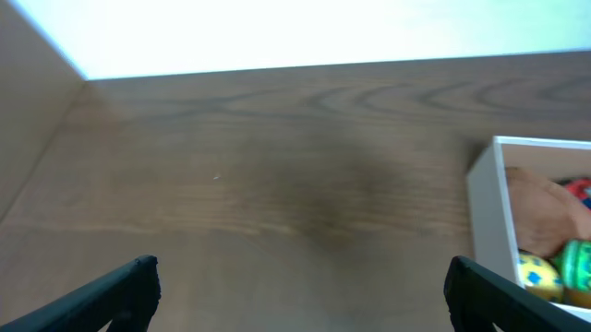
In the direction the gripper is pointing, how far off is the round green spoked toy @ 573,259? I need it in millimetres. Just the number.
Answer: 155
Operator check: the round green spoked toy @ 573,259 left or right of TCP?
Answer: right
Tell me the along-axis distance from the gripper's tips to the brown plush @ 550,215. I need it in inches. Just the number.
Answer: 7.6
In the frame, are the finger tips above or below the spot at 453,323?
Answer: above
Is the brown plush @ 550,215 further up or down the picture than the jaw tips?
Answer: up
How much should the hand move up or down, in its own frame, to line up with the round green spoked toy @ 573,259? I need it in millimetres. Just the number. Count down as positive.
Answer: +141
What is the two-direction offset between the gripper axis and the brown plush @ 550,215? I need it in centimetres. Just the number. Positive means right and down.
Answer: (+27.2, +11.5)
